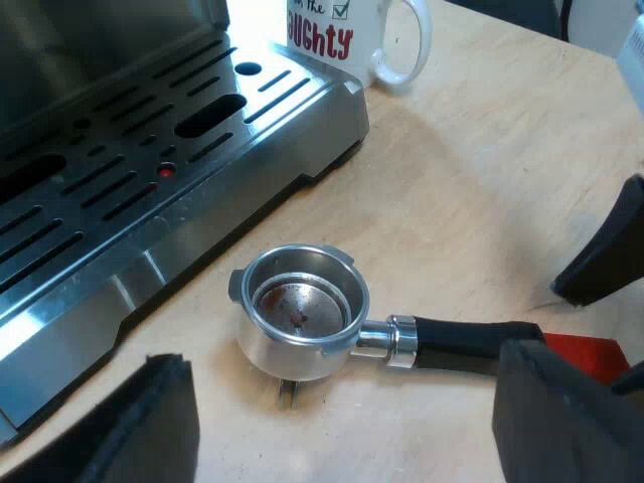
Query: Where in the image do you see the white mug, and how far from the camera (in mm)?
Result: 351,35, 468 mm
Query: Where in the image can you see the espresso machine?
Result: 150,151
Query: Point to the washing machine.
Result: I don't see a washing machine.
